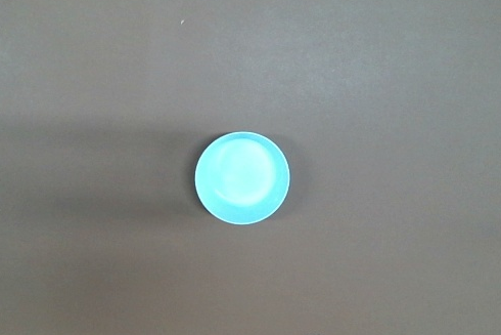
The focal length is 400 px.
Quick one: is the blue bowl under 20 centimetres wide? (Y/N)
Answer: Y
